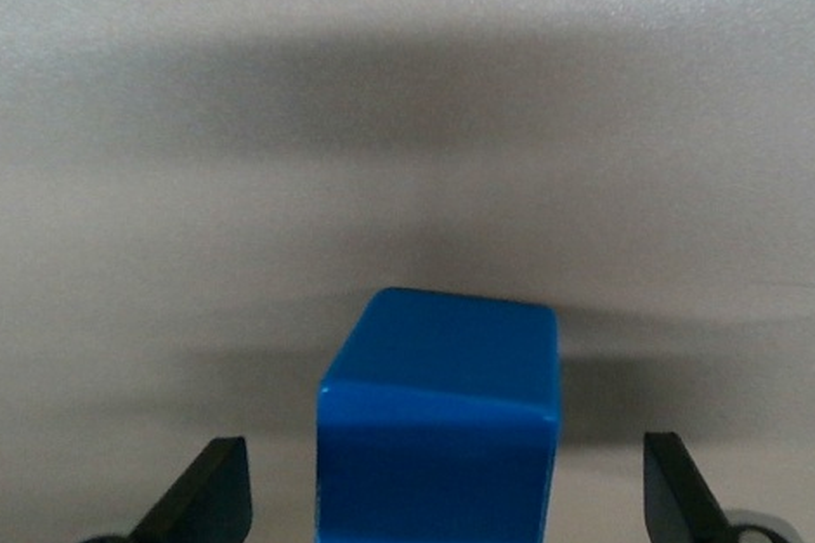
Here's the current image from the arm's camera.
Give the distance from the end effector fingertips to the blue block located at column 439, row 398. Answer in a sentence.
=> Measured at the fingertips, my distance to the blue block located at column 439, row 398 is 0.035m.
